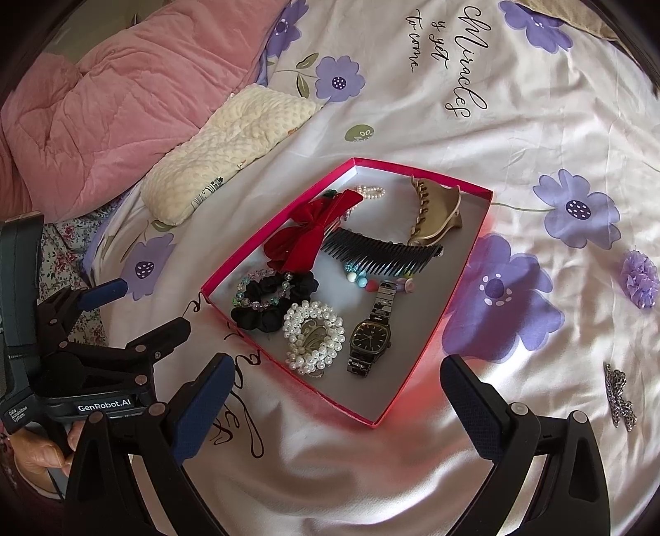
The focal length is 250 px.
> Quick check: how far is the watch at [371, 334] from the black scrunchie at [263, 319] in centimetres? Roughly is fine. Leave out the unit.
9
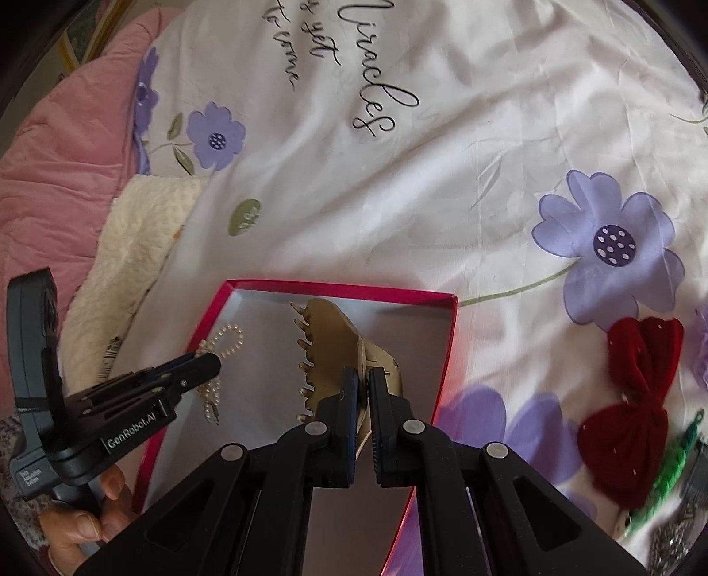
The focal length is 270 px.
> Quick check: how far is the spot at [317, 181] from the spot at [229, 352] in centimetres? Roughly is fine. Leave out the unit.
20
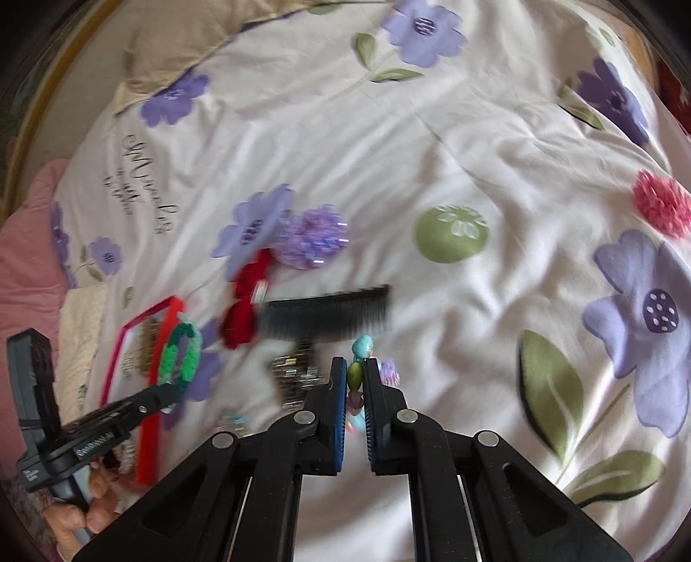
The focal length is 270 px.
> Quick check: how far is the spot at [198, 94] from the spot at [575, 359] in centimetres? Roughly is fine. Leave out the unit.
66
